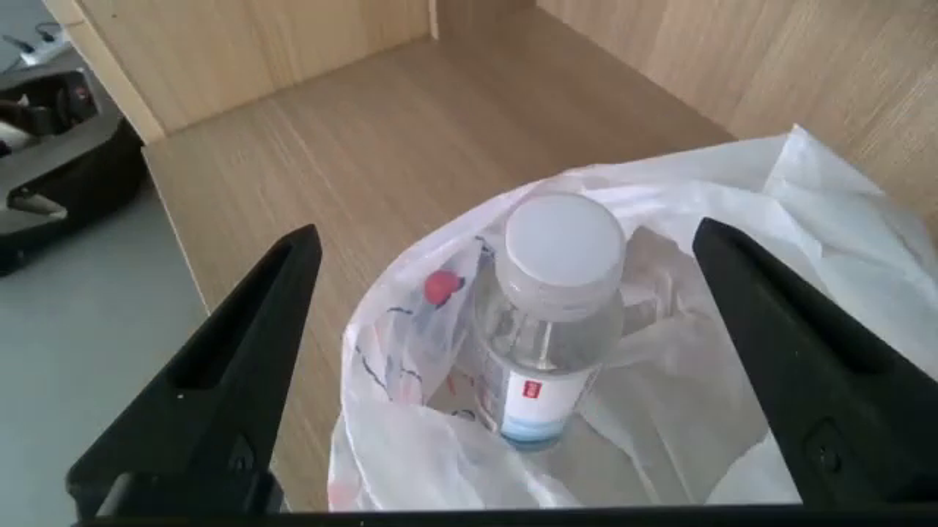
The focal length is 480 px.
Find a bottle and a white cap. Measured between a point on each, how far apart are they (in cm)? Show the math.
Bottle: pixel (548, 309), depth ≈ 16.3 cm
White cap: pixel (562, 255), depth ≈ 15.9 cm
Offset in the image plane ≈ 1.9 cm
Depth offset = 16.3 − 15.9 = 0.4 cm
Straight-line distance = √(offset in the image plane² + depth offset²) = √(1.9² + 0.4²) = 1.9 cm
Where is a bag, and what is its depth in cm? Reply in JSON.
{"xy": [669, 441], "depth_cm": 29.5}
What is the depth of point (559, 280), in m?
0.155
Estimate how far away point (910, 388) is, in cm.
7.1
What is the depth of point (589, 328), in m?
0.172
